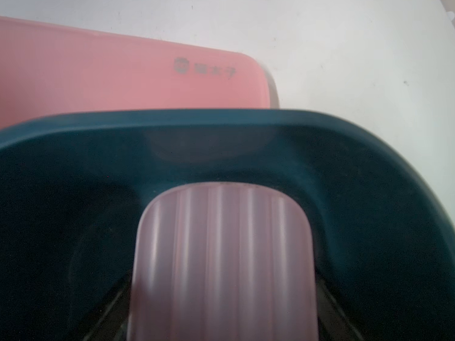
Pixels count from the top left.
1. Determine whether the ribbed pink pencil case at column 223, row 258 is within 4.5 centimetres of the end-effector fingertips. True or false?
True.
